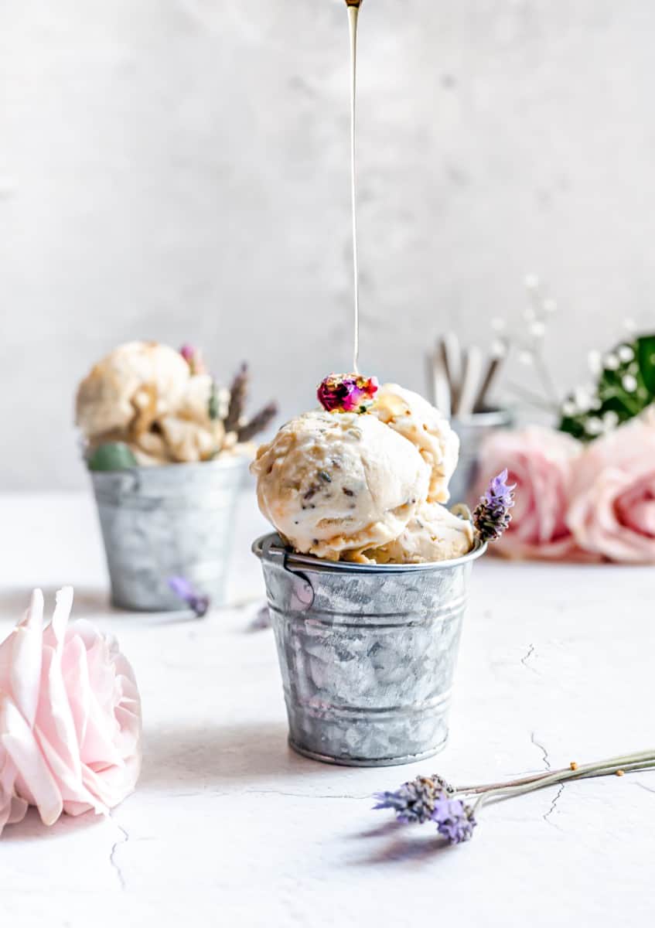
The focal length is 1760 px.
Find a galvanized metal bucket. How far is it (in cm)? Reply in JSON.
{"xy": [366, 653], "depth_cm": 53.7}
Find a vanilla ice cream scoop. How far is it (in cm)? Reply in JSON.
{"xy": [339, 483], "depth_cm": 52.6}
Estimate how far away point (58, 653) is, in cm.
51.0
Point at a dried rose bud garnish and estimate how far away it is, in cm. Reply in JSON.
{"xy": [347, 393], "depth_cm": 54.8}
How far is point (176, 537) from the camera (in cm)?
73.9
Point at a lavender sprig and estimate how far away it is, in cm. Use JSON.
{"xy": [414, 799], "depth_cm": 49.1}
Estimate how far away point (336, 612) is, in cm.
53.4
